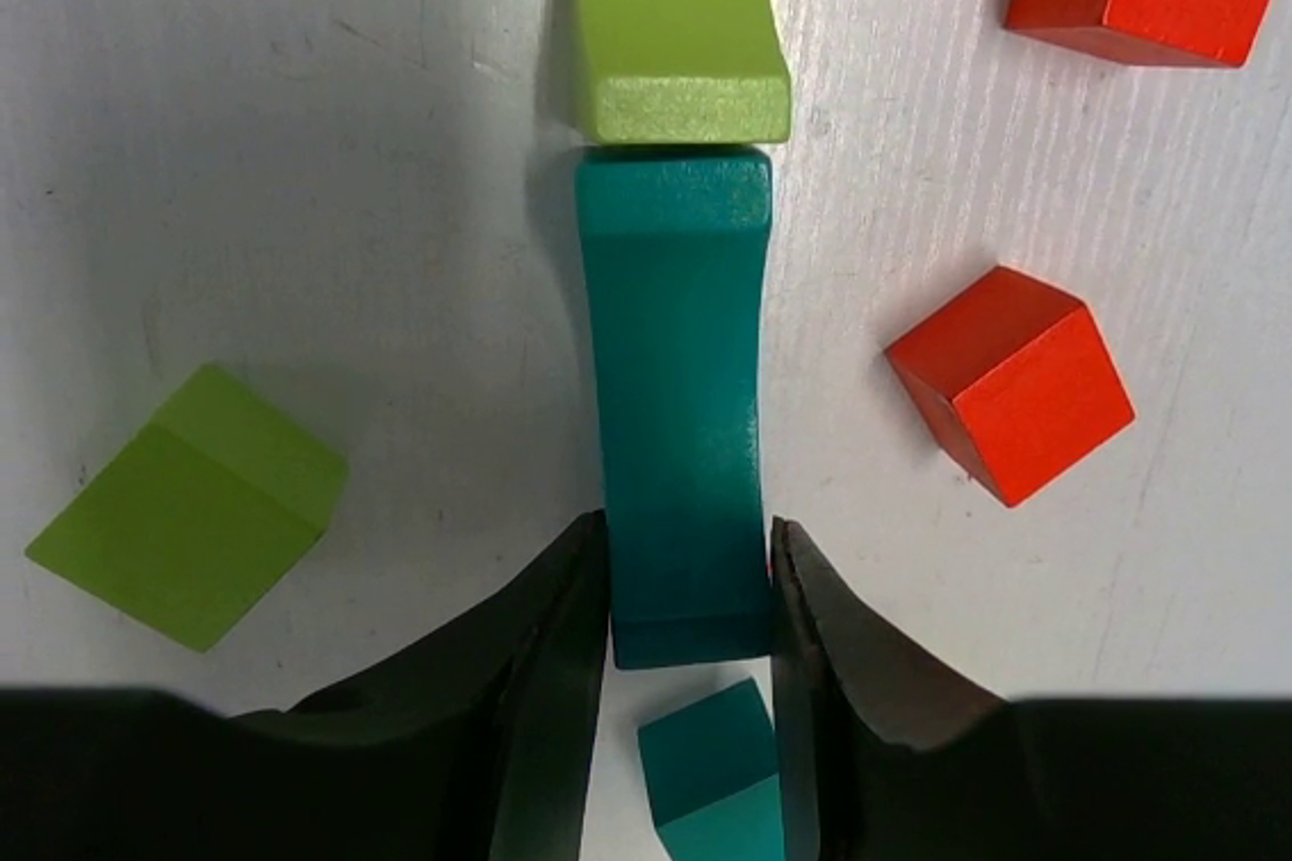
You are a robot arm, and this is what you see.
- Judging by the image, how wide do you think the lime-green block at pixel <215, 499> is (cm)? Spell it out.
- Three centimetres
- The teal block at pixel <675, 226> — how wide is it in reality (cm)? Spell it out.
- Two centimetres
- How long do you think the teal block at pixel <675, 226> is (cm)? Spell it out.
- Seven centimetres
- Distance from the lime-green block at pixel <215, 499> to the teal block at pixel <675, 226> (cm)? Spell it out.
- Seven centimetres
